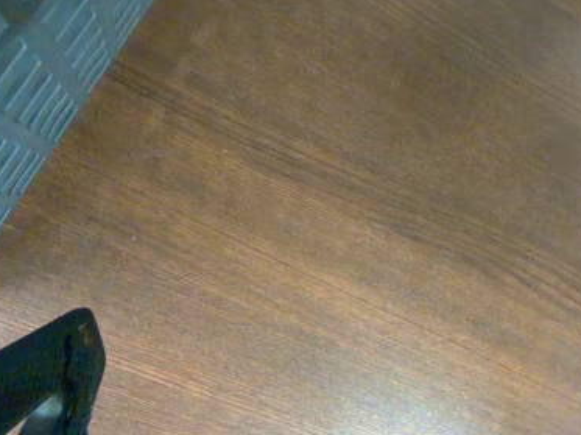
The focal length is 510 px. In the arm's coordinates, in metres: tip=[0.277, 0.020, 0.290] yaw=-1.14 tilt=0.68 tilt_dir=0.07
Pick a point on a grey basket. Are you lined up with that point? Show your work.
Grey basket: pixel (0, 7)
Spot straight below the gripper: (239, 266)
Gap right in the image ≈ -0.095 m
Gap up in the image ≈ 0.091 m
Image right, in the arm's axes = (cos(yaw), sin(yaw)) = (cos(-1.14), sin(-1.14)) = (0.418, -0.909)
Image up, in the arm's axes = (-sin(yaw), cos(yaw)) = (0.909, 0.418)
Move = gap right × image right + gap up × image up = -0.095 × (0.418, -0.909) + 0.091 × (0.909, 0.418) = (0.043, 0.124) m
Goal = tip + move = (0.277, 0.020) + (0.043, 0.124) = (0.320, 0.144) m
Distance to move = √(0.043² + 0.124²) = 0.131 m
Lined up (within 0.02 m)? 0.131 ≥ 0.02, so no
